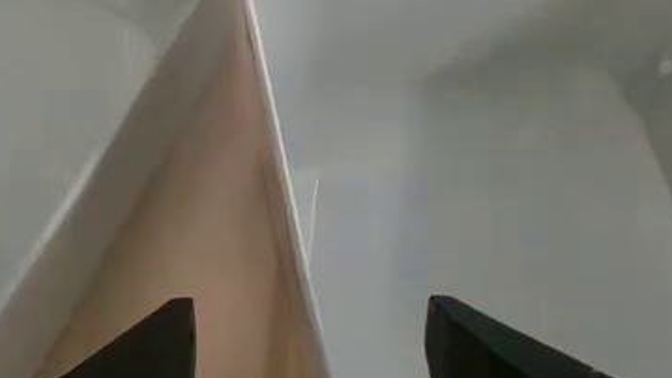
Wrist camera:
Camera-to-spot at pixel column 506, row 12 range? [centimeters] A rough figure will do. Format: JSON
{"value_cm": 20}

Farther one, the spot at pixel column 562, row 23 or the spot at pixel column 88, row 199? Format: JSON
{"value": "spot at pixel column 562, row 23"}

How long would a straight line from the spot at pixel column 88, row 199 to the spot at pixel column 562, row 23 be? [centimeters] A rough figure will do. Format: JSON
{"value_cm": 16}

Who's closer to the camera, the spot at pixel column 294, row 19 or the spot at pixel column 594, row 210? Format: JSON
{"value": "spot at pixel column 294, row 19"}

How far from the spot at pixel column 594, row 210 is the spot at pixel column 294, row 19? [centimeters] A rough figure will do. Format: JSON
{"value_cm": 11}

Give the depth of the spot at pixel column 306, row 218 relative to the camera. [centimeters] A rough figure will do. Format: JSON
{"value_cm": 19}

Please report the distance between the lens and the spot at pixel column 493, row 210. [centimeters] A rough figure will do. Format: JSON
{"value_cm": 20}

